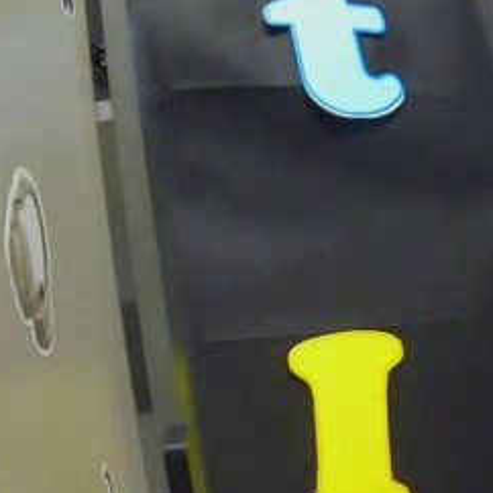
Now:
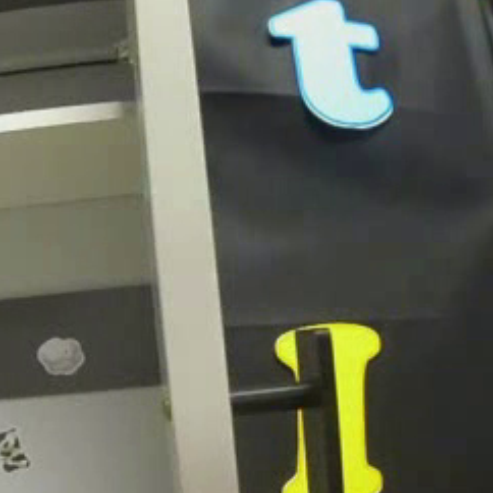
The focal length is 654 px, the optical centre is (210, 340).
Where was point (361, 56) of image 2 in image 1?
[367, 40]
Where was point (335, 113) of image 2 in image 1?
[340, 102]
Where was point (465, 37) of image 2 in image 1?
[479, 15]
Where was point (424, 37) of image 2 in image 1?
[435, 17]
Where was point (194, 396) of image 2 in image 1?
out of view
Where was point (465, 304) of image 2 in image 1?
out of view
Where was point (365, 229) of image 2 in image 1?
[382, 227]
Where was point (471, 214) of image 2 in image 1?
out of view
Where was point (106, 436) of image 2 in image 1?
hidden
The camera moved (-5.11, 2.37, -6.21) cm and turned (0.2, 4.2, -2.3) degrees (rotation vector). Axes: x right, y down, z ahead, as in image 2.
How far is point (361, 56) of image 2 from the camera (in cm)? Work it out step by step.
In image 1: (367, 40)
Lens distortion: too large to triangulate
Estimated depth ≈ 92.8 cm
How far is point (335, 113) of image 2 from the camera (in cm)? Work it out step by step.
In image 1: (340, 102)
Lens distortion: too large to triangulate
Estimated depth ≈ 90.6 cm
